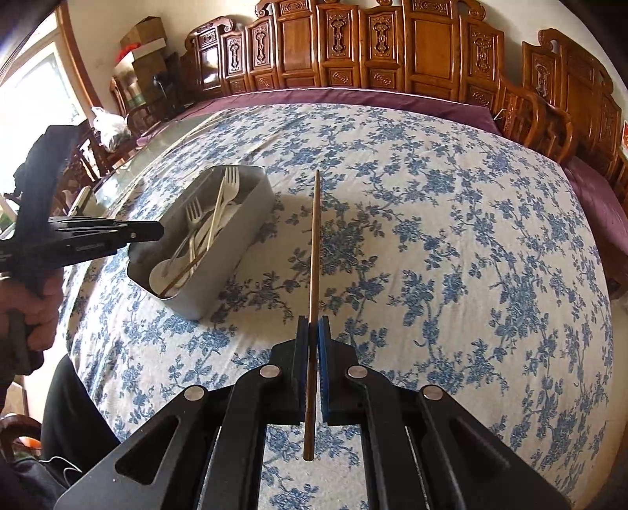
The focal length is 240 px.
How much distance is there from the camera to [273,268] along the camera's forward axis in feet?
0.88

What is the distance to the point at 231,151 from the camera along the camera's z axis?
0.46 metres

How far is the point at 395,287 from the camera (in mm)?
232

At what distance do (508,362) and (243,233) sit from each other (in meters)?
0.32

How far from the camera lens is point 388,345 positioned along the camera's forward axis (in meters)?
0.20

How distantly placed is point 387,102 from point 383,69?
11.60 inches

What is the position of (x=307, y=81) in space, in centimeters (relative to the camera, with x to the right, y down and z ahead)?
(-2.8, -99.0, 103.3)

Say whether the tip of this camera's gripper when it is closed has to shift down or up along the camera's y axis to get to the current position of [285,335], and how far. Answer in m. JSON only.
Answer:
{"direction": "down", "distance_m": 0.030}

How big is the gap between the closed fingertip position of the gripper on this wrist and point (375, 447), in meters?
0.08

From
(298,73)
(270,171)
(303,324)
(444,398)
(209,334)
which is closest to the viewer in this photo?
(444,398)

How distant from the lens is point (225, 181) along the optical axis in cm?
31.2

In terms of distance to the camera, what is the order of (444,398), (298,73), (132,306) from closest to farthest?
(444,398) < (132,306) < (298,73)

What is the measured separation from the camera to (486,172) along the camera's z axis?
12.38 inches

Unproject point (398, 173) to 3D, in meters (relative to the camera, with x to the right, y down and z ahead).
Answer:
(0.129, -0.139, 0.332)

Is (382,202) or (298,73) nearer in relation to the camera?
(382,202)

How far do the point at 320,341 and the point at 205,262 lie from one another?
167 millimetres

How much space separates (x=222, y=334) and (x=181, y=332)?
5.6 centimetres

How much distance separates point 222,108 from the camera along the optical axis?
1.06 m

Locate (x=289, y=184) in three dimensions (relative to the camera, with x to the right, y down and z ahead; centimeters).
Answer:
(-3.5, -12.1, 34.9)

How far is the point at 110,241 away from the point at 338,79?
128.1 cm

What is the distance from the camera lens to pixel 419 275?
23.5 cm

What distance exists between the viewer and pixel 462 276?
22.5cm

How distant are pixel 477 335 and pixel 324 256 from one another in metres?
0.18

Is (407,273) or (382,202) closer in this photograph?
(407,273)

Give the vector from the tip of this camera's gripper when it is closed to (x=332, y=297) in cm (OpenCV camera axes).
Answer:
(1.8, -0.4, 10.7)

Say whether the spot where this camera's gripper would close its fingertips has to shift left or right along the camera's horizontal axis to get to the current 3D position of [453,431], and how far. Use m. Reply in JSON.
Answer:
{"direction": "right", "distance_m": 0.042}

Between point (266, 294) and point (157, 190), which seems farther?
point (157, 190)
